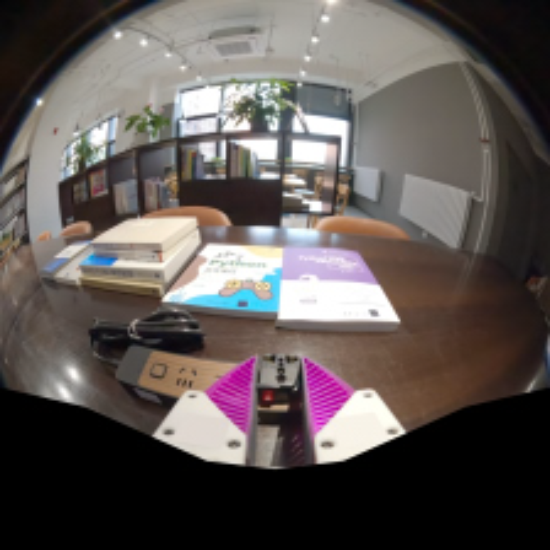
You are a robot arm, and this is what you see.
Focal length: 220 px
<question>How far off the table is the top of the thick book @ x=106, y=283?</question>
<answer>Approximately 2.3cm.</answer>
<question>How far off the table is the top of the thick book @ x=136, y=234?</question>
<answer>Approximately 9.2cm.</answer>
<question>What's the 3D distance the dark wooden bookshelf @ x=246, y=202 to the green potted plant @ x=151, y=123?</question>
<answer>Approximately 127.2cm.</answer>
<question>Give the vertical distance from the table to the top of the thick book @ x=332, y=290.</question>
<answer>Approximately 1.8cm.</answer>
